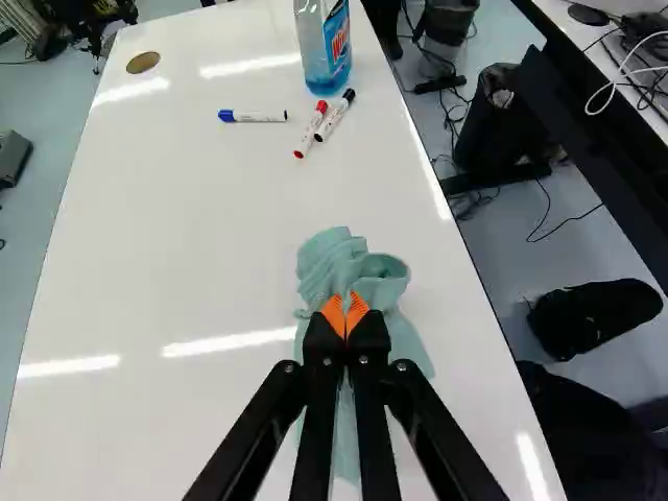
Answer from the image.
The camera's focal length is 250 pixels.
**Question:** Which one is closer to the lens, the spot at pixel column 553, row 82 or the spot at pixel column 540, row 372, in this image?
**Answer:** spot at pixel column 553, row 82

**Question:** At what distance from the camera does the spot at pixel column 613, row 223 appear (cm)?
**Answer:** 116.4

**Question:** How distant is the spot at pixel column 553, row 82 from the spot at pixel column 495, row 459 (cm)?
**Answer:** 75.3

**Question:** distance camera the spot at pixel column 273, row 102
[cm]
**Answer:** 44.9

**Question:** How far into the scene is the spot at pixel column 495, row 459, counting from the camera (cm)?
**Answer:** 24.0

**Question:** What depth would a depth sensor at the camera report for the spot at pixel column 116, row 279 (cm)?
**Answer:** 32.8

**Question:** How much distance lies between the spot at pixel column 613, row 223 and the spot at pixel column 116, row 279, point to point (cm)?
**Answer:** 181.7

